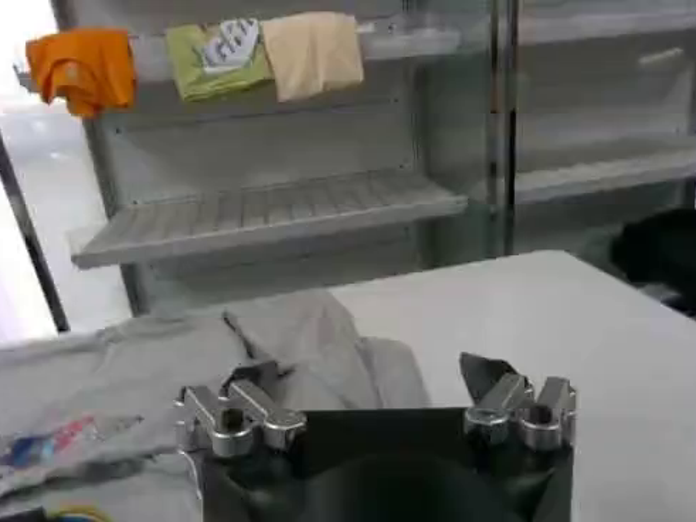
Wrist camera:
By what amount is point (689, 119) deeper than point (128, 396)? Report lengths in metres.
Roughly 1.152 m
By what amount is point (339, 196) deeper than point (68, 104)? Report lengths in metres.
Roughly 0.312 m
Is point (688, 339) located more distant from the camera compared to point (87, 280)? Return a boolean.
False
